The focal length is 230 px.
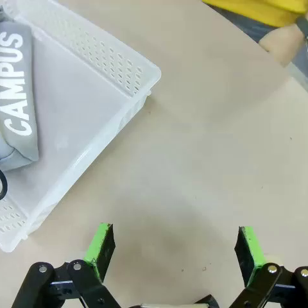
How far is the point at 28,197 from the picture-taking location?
0.239m

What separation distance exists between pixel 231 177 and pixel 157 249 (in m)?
0.121

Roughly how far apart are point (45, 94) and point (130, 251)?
0.213m

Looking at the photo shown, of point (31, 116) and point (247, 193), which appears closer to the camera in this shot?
point (31, 116)

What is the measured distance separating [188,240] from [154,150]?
109 millimetres

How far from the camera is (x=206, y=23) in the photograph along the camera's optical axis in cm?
30.7

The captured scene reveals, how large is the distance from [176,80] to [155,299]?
0.267m

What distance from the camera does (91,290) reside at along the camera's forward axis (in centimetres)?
7.8

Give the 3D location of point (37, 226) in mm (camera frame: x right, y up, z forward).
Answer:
(-126, -77, 221)

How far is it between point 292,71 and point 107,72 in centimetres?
142.1

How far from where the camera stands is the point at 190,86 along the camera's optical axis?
0.282 metres

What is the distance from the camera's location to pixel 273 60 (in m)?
0.308

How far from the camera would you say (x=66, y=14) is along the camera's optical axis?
20.5 centimetres

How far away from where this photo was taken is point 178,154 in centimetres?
26.4

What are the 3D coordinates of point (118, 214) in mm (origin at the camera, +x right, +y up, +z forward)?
(-39, -66, 246)

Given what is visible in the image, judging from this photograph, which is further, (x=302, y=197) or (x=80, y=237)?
(x=302, y=197)

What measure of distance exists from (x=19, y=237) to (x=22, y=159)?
3.44 inches

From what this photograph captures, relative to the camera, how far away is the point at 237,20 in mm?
371

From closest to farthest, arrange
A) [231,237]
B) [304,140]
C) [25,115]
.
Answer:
[25,115] < [231,237] < [304,140]

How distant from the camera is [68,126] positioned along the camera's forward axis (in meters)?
0.257

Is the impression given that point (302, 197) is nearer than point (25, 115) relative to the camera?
No

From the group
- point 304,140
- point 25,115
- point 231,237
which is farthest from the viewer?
point 304,140

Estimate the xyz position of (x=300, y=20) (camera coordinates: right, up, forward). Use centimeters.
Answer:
(25.7, 24.0, 30.5)
